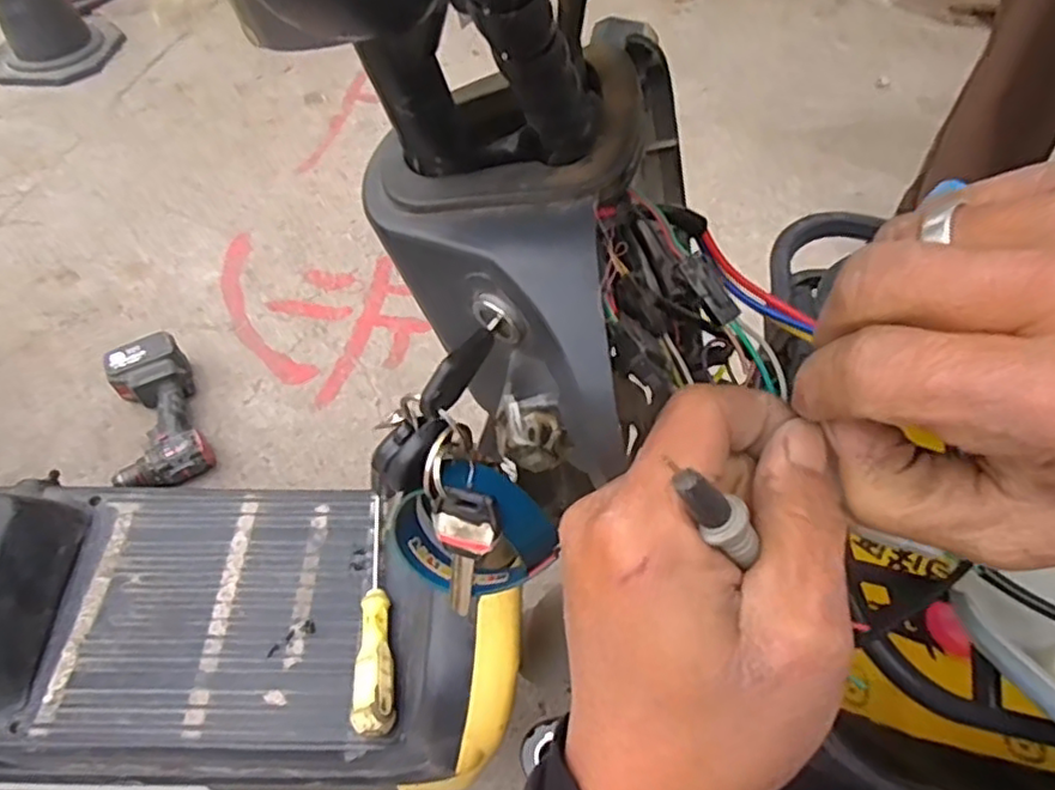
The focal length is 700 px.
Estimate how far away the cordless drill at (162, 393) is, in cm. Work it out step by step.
Edges: (159, 332), (159, 487)
Real span: about 24.2 cm
Apparent span = 487 - 332 = 155 px
Depth = focal length * real span / apparent span = 700 * 24.2 / 155 = 109.3 cm
